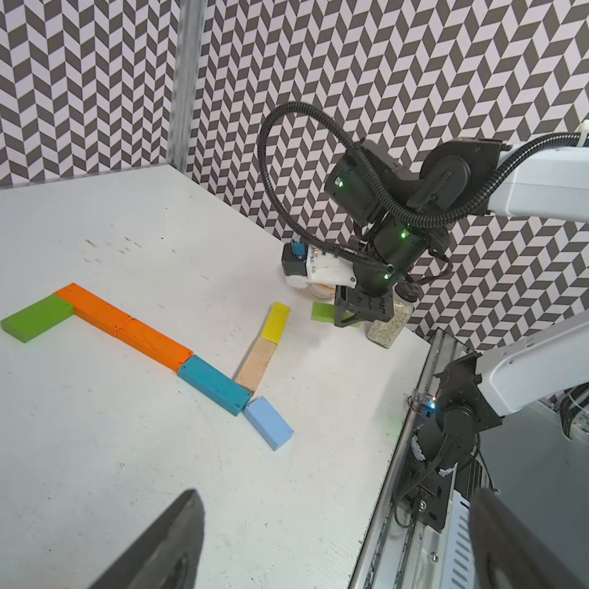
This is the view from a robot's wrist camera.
> Sideways move to line up with the green block seen at (33,320), please. Answer in meters.
0.329 m left
> How far the fingers are from the yellow block seen at (272,330) in meters?
approx. 0.446 m
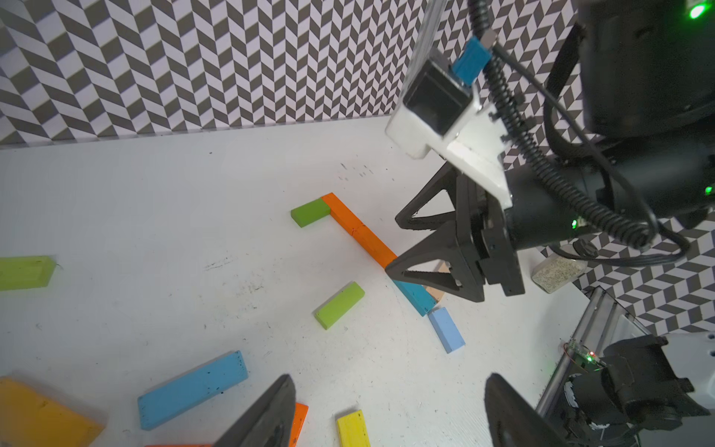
> Sideways move to line up with the yellow block seen at (351,424), please. Answer in meters.
0.031 m left
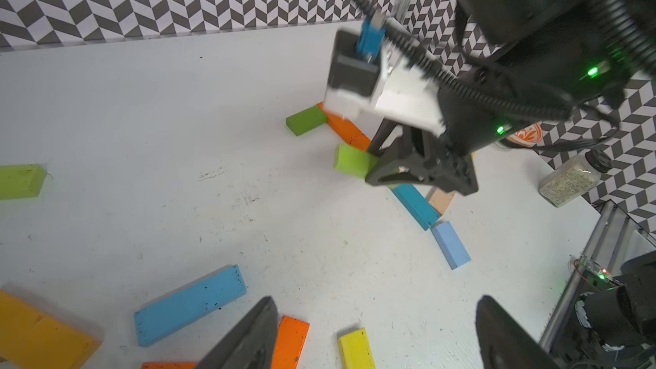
> Sideways move to line up with the yellow block seen at (354,342), please. Answer in meters.
0.012 m left
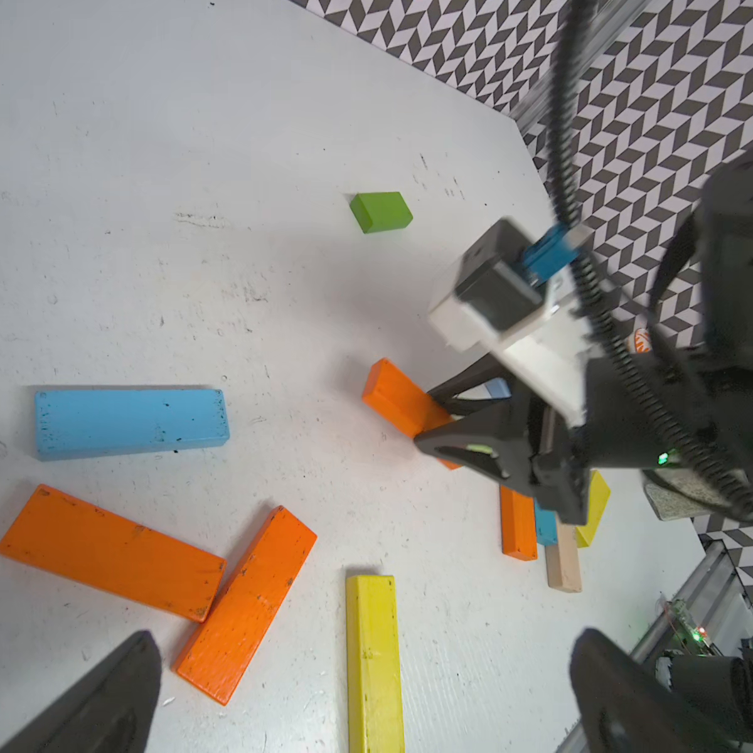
> Sideways move to line up with the orange block seen at (217,654), please. Answer in meters.
0.064 m left
